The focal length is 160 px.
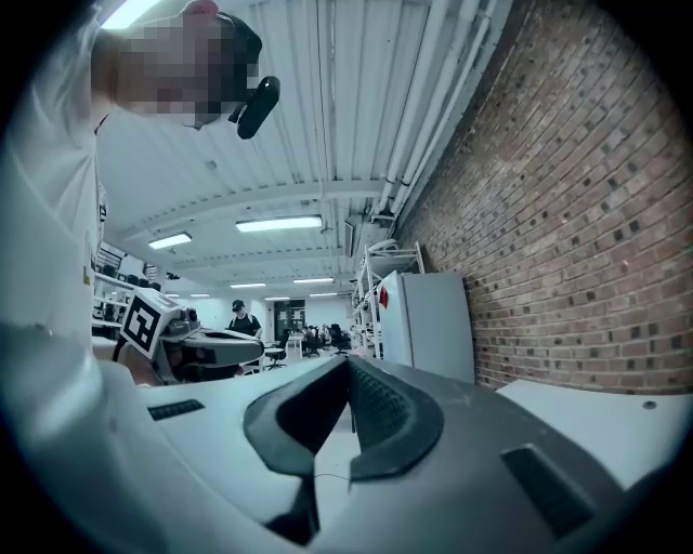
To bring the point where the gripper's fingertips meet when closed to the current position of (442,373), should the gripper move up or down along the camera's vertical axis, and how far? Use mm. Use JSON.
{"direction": "down", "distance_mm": 584}

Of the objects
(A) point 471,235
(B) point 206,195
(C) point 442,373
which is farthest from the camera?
(B) point 206,195

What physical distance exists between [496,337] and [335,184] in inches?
85.28

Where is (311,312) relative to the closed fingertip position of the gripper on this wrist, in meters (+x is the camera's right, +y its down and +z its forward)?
(-1.104, 0.981, 4.546)

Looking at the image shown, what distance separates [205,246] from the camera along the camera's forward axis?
2926mm

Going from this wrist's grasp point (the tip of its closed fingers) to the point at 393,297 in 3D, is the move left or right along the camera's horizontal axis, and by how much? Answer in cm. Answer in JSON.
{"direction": "right", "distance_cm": 30.7}

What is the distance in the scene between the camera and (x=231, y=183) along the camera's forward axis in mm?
1650

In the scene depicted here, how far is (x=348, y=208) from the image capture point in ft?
8.028

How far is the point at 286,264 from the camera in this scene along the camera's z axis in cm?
392.8

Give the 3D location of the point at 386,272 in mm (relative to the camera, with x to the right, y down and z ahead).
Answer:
(494, -63, 2186)

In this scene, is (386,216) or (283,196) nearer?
(283,196)

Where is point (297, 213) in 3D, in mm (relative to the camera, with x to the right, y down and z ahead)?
(-828, -1001, 2442)

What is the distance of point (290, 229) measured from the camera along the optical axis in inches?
113.14

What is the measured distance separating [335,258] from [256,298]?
2827mm

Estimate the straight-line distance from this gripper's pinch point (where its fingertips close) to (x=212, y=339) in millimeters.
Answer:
184

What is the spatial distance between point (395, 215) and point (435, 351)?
1.691 metres

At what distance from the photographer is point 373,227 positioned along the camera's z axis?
7.838ft

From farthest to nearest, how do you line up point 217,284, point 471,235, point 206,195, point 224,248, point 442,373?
point 217,284
point 224,248
point 206,195
point 471,235
point 442,373

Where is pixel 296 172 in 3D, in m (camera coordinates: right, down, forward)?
(-0.636, -1.246, 1.718)

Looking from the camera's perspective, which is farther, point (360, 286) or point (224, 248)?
point (224, 248)

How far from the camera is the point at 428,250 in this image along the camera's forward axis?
1.660 m

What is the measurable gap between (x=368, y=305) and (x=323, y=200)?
138.4cm

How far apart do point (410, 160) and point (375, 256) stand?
0.992 m

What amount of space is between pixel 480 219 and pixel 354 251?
8.292 ft

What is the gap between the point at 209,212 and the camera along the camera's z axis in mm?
1741

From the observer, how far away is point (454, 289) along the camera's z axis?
3.472 ft

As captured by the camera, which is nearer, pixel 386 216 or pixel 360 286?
pixel 386 216
